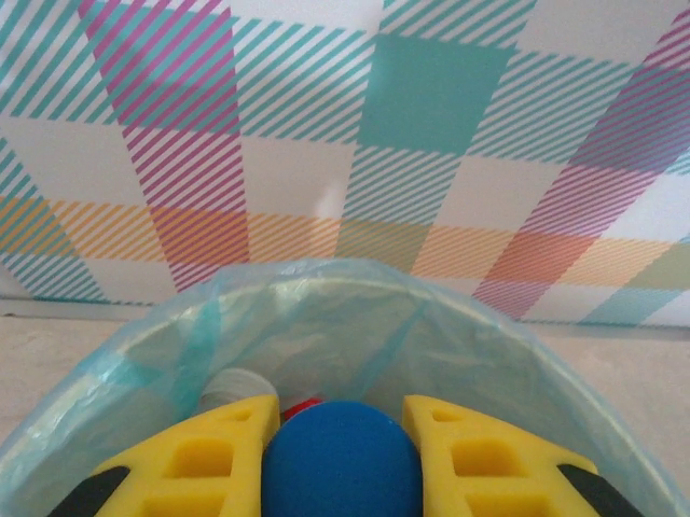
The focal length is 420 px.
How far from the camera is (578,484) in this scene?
5.8 centimetres

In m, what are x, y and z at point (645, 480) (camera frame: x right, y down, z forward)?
(0.118, 0.085, 0.162)

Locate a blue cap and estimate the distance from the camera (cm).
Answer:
[342, 463], 7.4 cm

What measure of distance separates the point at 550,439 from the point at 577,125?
0.23 m

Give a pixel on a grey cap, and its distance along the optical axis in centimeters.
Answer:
[232, 383], 22.3 centimeters

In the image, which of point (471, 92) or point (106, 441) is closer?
point (106, 441)

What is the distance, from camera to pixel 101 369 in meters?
0.16

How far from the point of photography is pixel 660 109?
30.2 centimetres

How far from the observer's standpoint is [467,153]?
1.096 feet

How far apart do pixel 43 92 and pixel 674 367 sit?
72.7cm

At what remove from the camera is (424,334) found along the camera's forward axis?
217 mm

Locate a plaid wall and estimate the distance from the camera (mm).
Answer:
(431, 129), 315 mm

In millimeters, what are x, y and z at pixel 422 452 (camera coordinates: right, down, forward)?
(15, 34, 74)

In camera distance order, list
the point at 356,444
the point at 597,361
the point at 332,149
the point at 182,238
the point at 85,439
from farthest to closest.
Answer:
the point at 597,361, the point at 182,238, the point at 332,149, the point at 85,439, the point at 356,444

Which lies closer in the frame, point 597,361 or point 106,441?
point 106,441

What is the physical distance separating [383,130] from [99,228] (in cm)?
28.3

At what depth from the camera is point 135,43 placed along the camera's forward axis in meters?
0.26

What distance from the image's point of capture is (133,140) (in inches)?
12.53

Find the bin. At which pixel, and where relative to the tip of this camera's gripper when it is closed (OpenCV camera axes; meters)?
[539,361], offset (0.089, 0.010, 0.095)

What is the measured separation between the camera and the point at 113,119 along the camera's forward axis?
0.30m

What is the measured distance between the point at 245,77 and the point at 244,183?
0.10 meters
